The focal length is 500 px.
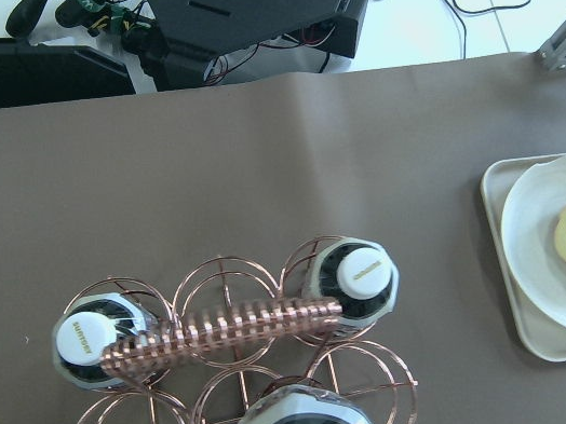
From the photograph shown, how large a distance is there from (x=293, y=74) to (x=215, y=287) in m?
0.267

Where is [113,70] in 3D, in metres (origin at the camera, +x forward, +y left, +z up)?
(0.565, 0.190, 0.159)

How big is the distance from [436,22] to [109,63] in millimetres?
492

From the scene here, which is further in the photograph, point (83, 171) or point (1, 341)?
point (83, 171)

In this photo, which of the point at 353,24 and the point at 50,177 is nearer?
the point at 50,177

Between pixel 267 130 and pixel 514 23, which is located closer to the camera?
pixel 267 130

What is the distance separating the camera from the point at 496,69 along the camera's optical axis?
0.622 metres

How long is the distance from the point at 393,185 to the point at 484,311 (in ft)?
0.535

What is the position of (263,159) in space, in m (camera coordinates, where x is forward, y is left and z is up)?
(0.560, 0.022, 0.059)

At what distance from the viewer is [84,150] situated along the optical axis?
21.59 inches

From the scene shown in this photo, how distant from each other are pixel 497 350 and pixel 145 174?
411mm

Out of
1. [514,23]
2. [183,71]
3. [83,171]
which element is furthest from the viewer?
[514,23]

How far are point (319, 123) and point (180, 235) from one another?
7.98 inches

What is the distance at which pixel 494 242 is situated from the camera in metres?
0.548

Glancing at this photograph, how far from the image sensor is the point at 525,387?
50.0cm

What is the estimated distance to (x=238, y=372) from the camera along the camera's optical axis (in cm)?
48.5

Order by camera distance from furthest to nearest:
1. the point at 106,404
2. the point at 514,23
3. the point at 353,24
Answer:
the point at 514,23 → the point at 353,24 → the point at 106,404

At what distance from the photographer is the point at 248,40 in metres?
0.582

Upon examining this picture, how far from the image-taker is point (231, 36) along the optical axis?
1.905 feet

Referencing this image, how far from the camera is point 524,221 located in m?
0.548

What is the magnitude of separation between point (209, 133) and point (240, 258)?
0.491 ft

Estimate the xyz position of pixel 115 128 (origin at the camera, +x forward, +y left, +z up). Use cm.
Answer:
(55.9, 18.7, 9.3)

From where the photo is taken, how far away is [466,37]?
76.3 centimetres
